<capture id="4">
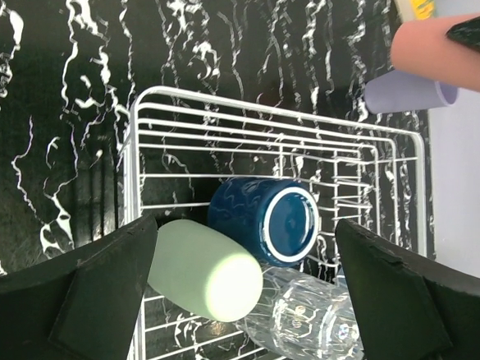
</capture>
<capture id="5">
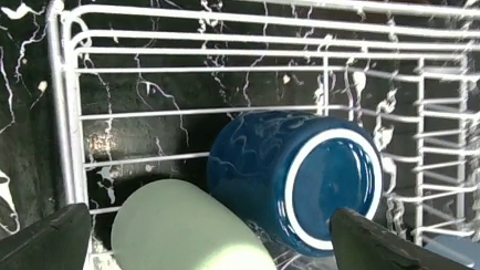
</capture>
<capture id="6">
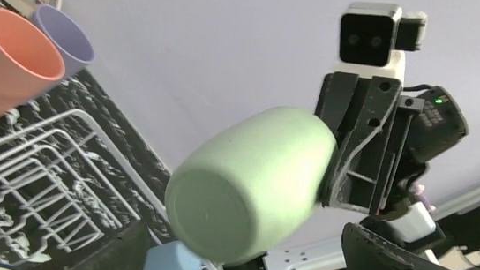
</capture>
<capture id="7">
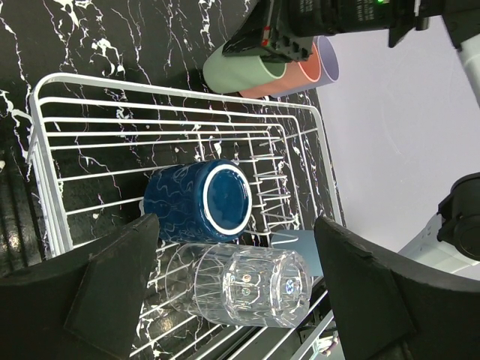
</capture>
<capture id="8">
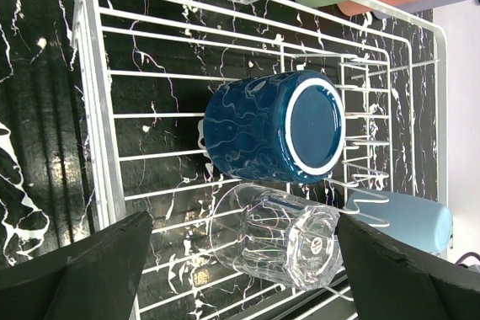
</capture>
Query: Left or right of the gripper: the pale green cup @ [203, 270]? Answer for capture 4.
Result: left
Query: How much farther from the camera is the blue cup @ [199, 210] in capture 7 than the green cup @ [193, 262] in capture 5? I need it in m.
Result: 0.065
